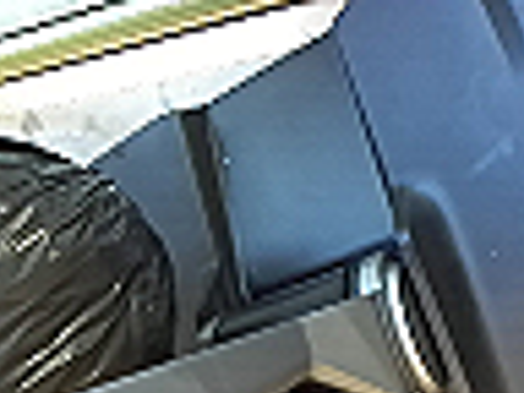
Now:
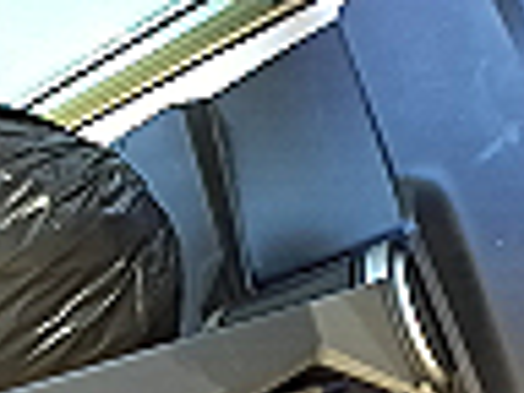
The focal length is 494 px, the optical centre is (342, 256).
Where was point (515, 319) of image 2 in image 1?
[509, 331]
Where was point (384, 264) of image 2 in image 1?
[378, 276]
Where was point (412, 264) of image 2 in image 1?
[406, 278]
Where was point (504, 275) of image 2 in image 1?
[498, 287]
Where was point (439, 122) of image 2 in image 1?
[433, 133]
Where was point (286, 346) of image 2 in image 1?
[282, 368]
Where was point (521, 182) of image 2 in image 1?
[515, 195]
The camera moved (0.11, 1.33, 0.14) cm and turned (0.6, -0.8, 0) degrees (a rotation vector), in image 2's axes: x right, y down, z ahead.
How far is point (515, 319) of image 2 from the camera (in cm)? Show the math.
Match in image 1: (509, 331)
Lens distortion: small
Corrected for the turn = (509, 331) rotated by (-0.6, 0.8, 0) degrees = (517, 337)
Disparity in y = 337 − 319 = 18 px
Pixels from centre = 337 − 256 = 81 px
Depth = (focal length × move down − pixels from centre × move ahead) ÷ disparity = (494 × 1.33 − 81 × 0.14) ÷ 18 = (657.02 − 11.34) ÷ 18 = 645.68 ÷ 18 = 35.9 cm
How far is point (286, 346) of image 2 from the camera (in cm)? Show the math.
Match in image 1: (282, 368)
Lens distortion: small
Corrected for the turn = (282, 368) rotated by (-0.6, 0.8, 0) degrees = (289, 373)
Disparity in y = 373 − 346 = 27 px
Pixels from centre = 373 − 256 = 117 px
Depth = (focal length × move down − pixels from centre × move ahead) ÷ disparity = (494 × 1.33 − 117 × 0.14) ÷ 27 = (657.02 − 16.38) ÷ 27 = 640.64 ÷ 27 = 23.7 cm
